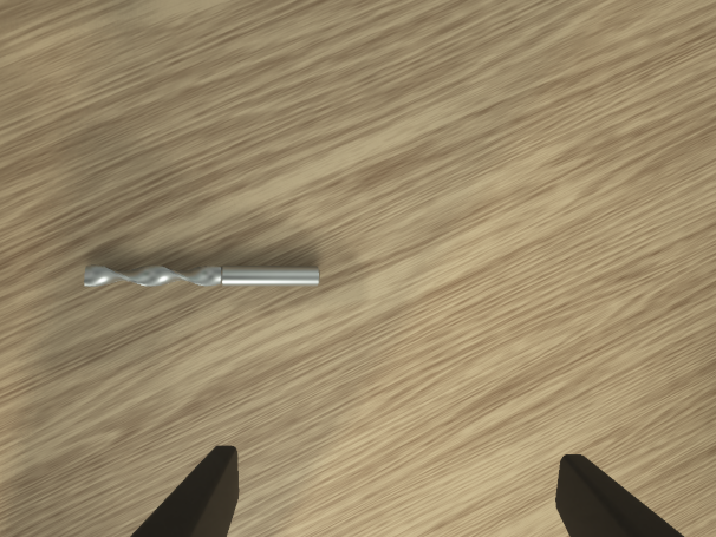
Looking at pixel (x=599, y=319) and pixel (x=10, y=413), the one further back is pixel (x=599, y=319).
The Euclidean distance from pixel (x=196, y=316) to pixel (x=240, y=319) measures 1.8 centimeters.
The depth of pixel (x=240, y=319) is 21.0 centimeters.
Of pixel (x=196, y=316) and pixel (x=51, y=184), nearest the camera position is pixel (x=51, y=184).
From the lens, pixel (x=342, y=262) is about 21.3 centimeters away.
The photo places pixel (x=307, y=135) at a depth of 19.2 centimeters.
